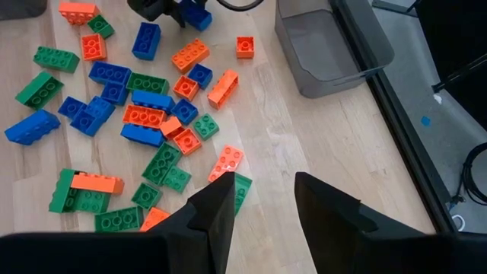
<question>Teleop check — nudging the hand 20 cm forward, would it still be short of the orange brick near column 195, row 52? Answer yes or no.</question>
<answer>yes</answer>
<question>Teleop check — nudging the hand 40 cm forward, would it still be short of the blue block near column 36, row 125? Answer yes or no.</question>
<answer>no</answer>
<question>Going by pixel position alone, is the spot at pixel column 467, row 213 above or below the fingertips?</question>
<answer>below</answer>
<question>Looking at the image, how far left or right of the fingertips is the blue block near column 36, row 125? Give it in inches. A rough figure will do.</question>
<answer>14 to the left</answer>
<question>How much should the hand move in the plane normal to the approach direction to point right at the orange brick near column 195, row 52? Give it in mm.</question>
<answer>101 to the left and 45 up</answer>
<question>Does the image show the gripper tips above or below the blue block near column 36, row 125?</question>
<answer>below</answer>
